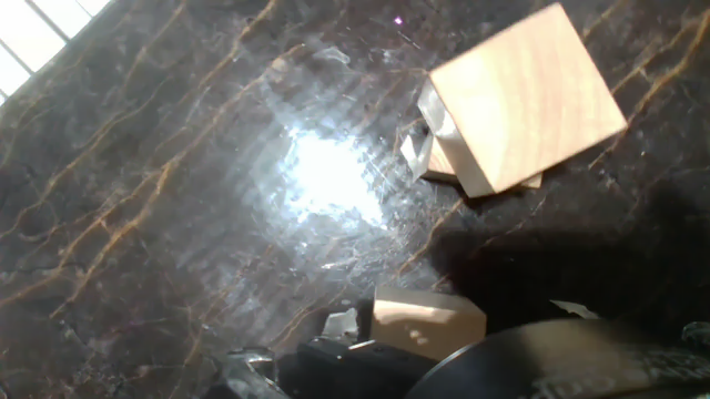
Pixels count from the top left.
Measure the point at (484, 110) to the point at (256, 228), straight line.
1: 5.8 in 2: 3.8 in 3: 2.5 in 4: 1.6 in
1

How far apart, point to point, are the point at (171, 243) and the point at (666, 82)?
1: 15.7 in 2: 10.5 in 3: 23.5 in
2

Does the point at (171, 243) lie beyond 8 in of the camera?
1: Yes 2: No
1

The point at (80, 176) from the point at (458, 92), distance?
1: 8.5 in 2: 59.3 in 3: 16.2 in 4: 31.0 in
1

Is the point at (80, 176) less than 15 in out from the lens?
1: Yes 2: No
1

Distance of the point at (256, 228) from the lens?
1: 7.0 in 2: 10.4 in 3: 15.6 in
2

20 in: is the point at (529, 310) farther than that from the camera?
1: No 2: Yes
1

